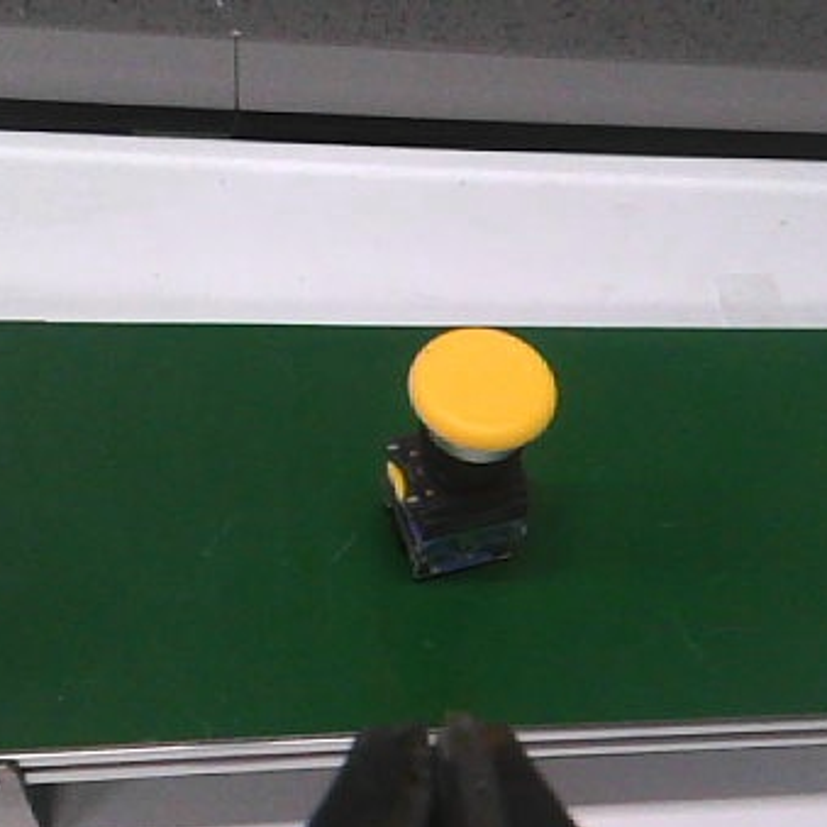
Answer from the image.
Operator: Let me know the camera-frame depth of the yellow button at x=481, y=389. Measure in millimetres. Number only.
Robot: 305
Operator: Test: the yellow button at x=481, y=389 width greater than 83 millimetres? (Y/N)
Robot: N
